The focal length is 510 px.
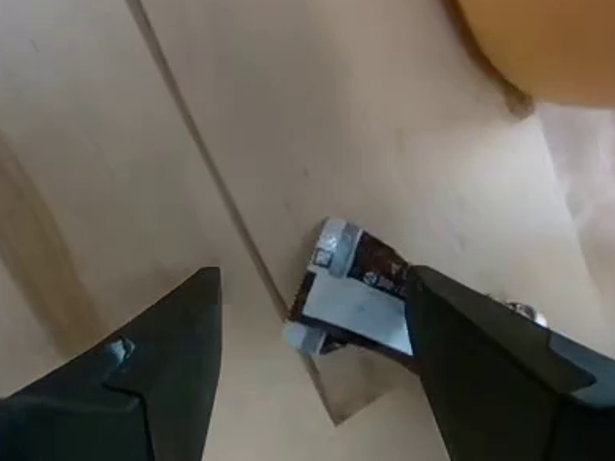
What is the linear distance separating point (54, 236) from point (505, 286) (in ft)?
0.376

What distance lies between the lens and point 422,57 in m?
0.128

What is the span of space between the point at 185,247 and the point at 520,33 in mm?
85

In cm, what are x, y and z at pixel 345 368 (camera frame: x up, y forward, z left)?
(-3.4, 12.9, -0.9)

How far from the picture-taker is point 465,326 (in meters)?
0.088

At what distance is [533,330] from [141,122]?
0.082 meters

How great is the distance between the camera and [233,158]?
0.113m

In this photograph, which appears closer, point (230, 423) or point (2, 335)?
point (2, 335)

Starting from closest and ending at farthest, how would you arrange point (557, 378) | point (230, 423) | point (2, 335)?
point (557, 378) → point (2, 335) → point (230, 423)

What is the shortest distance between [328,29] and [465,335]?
74 millimetres

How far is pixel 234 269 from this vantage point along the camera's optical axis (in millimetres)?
115

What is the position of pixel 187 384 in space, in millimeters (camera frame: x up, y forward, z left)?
(-22, 75, 18)

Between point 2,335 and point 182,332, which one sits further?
point 2,335

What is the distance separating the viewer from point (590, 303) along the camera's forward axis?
0.520 feet

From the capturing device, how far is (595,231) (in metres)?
0.156

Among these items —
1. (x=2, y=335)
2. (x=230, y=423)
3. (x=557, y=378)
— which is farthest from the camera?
(x=230, y=423)

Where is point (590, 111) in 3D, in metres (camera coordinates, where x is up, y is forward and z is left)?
(0.034, 0.151, -0.081)

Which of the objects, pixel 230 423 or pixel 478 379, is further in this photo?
pixel 230 423

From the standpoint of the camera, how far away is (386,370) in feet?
0.438

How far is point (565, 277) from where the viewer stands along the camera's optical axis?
153 millimetres

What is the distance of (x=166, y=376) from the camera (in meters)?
0.065

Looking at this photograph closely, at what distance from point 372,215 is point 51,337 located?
7.6 centimetres
